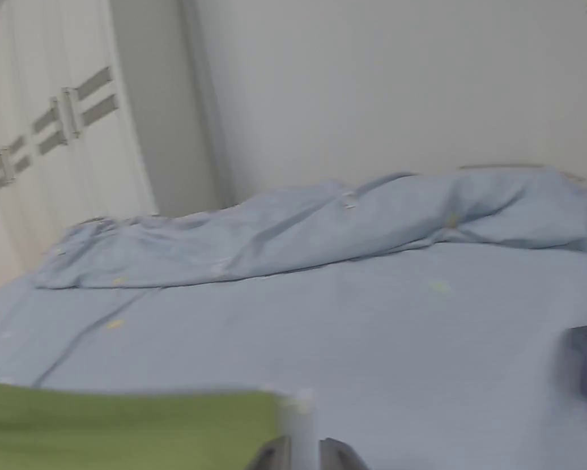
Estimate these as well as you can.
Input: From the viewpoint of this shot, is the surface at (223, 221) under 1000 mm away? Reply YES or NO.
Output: YES
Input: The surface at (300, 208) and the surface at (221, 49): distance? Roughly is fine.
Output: 1248 mm
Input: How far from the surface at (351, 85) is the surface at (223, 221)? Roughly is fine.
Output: 991 mm
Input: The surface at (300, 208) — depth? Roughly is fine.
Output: 521 mm
